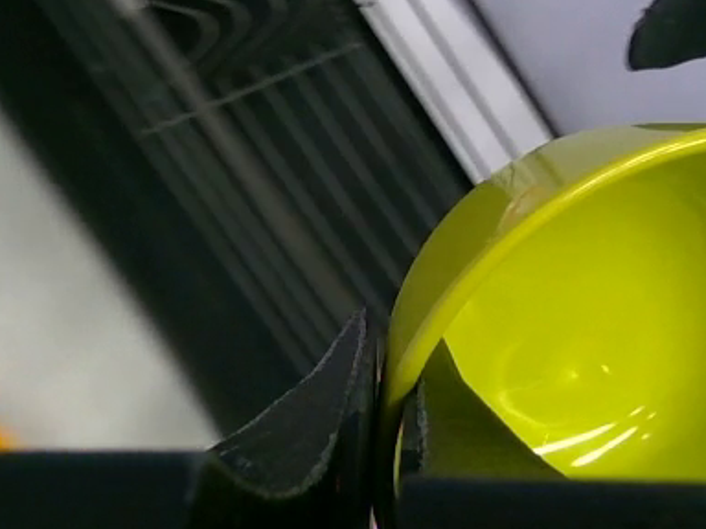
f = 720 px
Along the optical axis, the spot at pixel column 668, row 109 is offset behind the spot at pixel column 460, row 226 by 24 inches.
The distance from the camera to the spot at pixel column 192, row 261 is 17 inches.
The photo places the spot at pixel column 420, row 443 at a depth of 3 inches.
